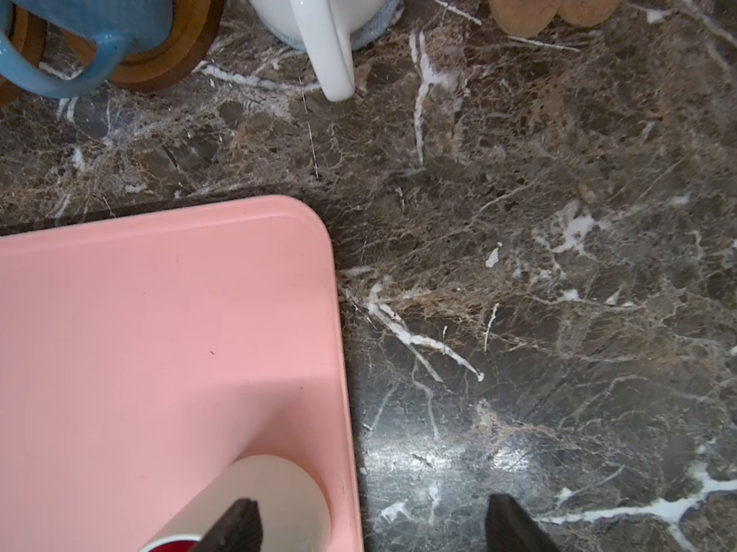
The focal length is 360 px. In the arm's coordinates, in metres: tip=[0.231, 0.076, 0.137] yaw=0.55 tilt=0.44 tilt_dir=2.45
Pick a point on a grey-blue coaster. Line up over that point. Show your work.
Grey-blue coaster: at (375, 27)
Going straight down, the gripper lands at: (403, 389)
Gap right in the picture ≈ -0.016 m
Gap up in the picture ≈ 0.200 m
Picture right, in the arm's axes = (cos(yaw), sin(yaw)) = (cos(0.55), sin(0.55)) = (0.853, 0.523)
Picture up, in the arm's axes = (-sin(yaw), cos(yaw)) = (-0.523, 0.853)
Move = gap right × picture right + gap up × picture up = -0.016 × (0.853, 0.523) + 0.200 × (-0.523, 0.853) = (-0.118, 0.162) m
Goal = tip + move = (0.231, 0.076) + (-0.118, 0.162) = (0.113, 0.238) m
Distance to move = √((-0.118)² + 0.162²) = 0.200 m
Lined up before the move (within 0.02 m)? 0.200 ≥ 0.02, so no
